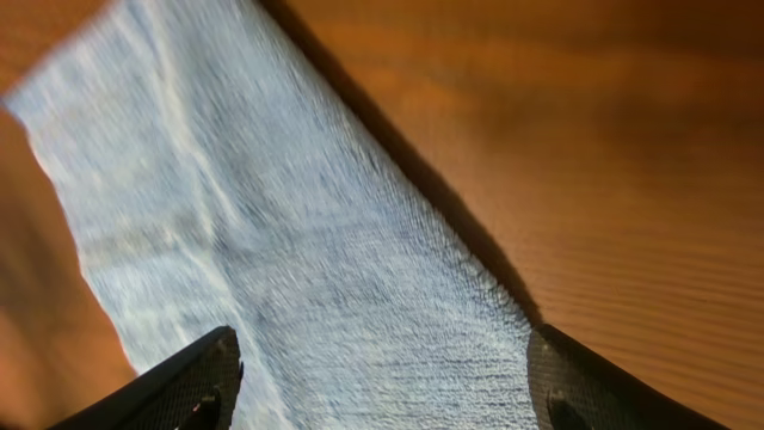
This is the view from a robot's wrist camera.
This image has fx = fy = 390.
sideways offset of the blue cloth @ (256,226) from fingertips (mm; count right as positive):
-65
the blue cloth approach depth from the gripper tips (mm):
110
